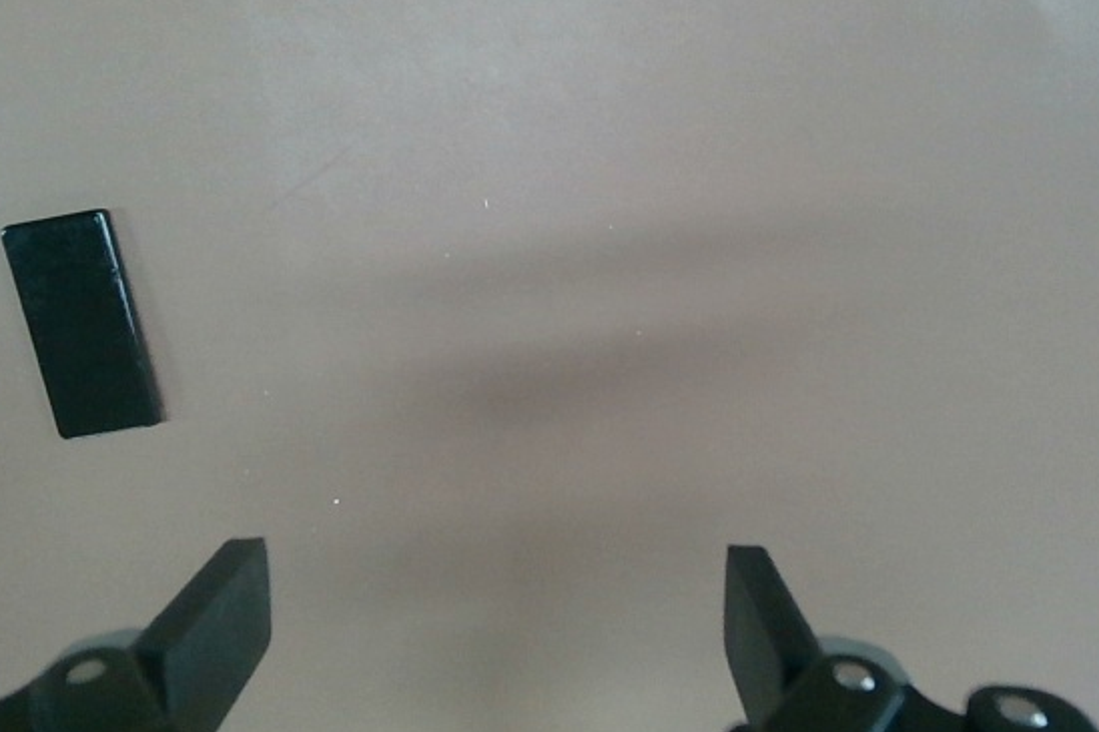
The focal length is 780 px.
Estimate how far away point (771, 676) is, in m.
0.118
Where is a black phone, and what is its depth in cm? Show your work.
Location: (63, 257)
Endpoints: (52, 217), (113, 429)
Size in pixels = √((113 − 52)² + (429 − 217)²) = 221 px
Real size ≈ 15.7 cm
Distance from the camera = focal length × real size ÷ size in pixels = 780 × 15.7 ÷ 221 = 55.4 cm
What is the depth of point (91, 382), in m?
0.554
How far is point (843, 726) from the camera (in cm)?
9.5
